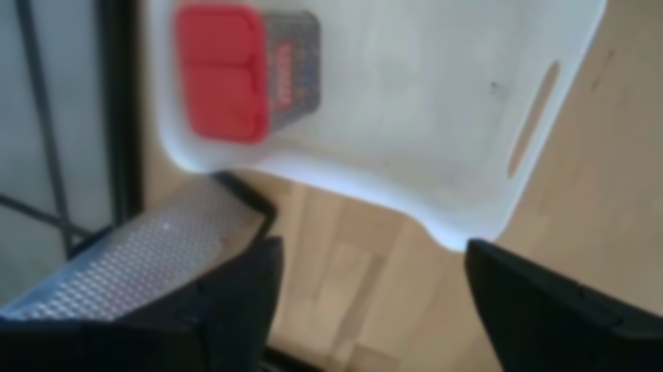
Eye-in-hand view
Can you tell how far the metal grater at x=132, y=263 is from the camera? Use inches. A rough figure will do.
Roughly 8 inches from the viewpoint.
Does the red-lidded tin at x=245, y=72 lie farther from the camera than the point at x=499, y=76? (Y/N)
N
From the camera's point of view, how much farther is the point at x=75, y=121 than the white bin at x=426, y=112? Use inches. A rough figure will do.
About 48 inches further away.
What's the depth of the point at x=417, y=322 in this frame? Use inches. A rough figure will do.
Roughly 12 inches from the viewpoint.
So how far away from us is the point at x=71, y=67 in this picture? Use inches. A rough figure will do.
About 53 inches from the camera.
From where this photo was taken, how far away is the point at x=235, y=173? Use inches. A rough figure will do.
12 inches or so.
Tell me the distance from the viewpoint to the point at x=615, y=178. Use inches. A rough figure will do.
About 9 inches from the camera.
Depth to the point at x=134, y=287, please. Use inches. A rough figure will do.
That's 8 inches.
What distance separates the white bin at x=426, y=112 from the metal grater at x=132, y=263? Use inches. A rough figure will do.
My estimate is 8 inches.
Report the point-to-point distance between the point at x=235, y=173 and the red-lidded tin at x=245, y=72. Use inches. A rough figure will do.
I'd say 6 inches.
